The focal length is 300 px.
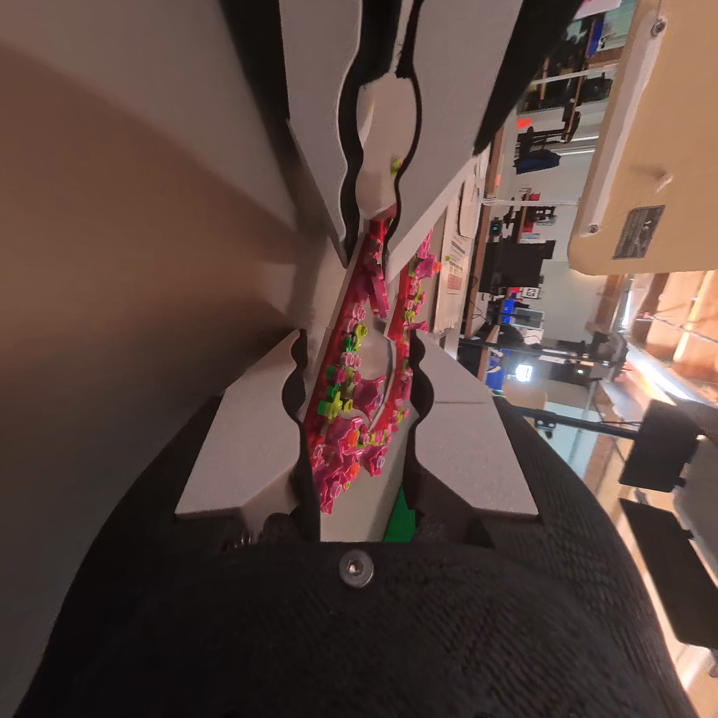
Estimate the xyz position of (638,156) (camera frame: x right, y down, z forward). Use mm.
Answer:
(344, -250, 371)

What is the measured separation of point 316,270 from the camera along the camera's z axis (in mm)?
157

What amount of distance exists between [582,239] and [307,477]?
1.737 ft

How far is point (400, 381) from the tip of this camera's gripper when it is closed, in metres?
0.122

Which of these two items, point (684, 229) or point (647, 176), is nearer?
point (647, 176)

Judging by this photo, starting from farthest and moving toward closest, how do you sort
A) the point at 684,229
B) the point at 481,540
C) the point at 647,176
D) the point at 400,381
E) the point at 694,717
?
the point at 684,229 → the point at 647,176 → the point at 400,381 → the point at 481,540 → the point at 694,717

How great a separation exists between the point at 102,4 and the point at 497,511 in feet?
0.467

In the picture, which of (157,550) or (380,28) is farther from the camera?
(380,28)

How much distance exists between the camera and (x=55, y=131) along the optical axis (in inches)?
2.59

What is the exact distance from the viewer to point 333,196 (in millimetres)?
118

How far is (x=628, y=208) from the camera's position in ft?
1.326

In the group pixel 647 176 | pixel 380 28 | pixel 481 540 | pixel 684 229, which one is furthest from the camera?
pixel 684 229

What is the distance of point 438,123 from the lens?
93 millimetres

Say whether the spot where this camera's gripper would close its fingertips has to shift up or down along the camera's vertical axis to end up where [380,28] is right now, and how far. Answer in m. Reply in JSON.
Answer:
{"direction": "up", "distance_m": 0.093}

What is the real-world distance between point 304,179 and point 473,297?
61.66 inches

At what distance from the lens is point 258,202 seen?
0.384ft

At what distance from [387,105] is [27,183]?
0.650ft

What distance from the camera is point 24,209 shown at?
0.064m

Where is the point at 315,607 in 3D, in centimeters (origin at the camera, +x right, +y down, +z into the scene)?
(-0.7, 3.8, 4.6)

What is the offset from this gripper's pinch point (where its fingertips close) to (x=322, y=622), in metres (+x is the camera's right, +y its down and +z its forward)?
(-0.005, 0.052, -0.109)

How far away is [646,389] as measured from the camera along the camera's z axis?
4.596m

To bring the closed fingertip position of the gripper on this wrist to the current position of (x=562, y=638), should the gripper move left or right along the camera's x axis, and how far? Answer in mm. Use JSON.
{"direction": "right", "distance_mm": 29}

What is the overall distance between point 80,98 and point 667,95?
0.541 metres

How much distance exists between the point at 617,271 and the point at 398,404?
0.434 metres

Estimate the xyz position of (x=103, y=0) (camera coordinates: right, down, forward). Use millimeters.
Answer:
(-58, -82, 69)

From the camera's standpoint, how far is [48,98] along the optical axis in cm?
6.4

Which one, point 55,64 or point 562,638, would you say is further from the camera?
point 55,64
